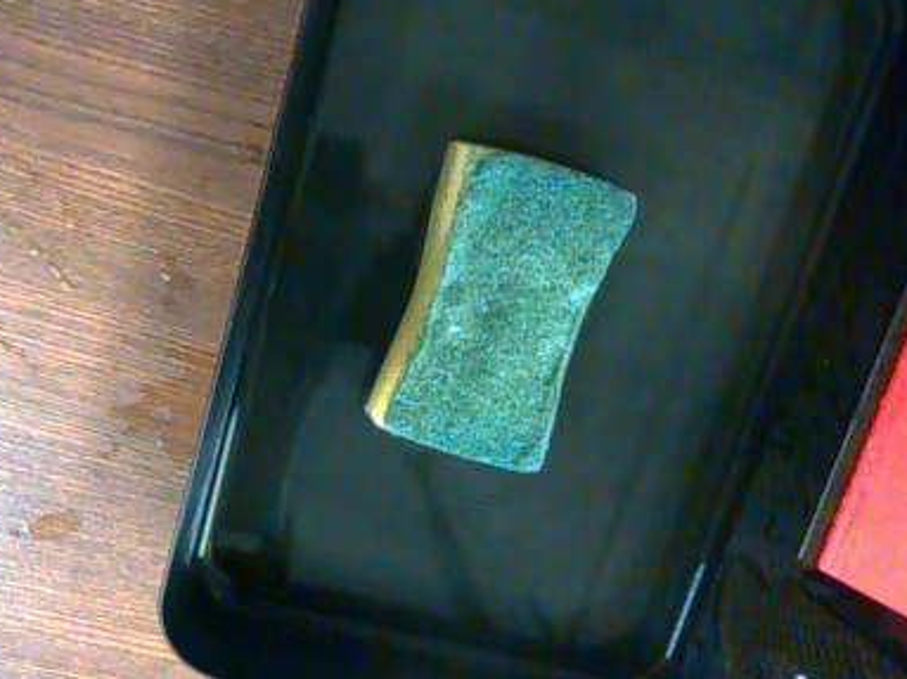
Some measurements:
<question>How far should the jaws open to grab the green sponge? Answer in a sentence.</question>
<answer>I'd put it at 52 millimetres.</answer>
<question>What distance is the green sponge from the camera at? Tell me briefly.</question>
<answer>Looks like 231 millimetres.</answer>
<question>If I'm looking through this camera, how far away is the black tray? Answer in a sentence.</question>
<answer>The black tray sits about 247 millimetres away.</answer>
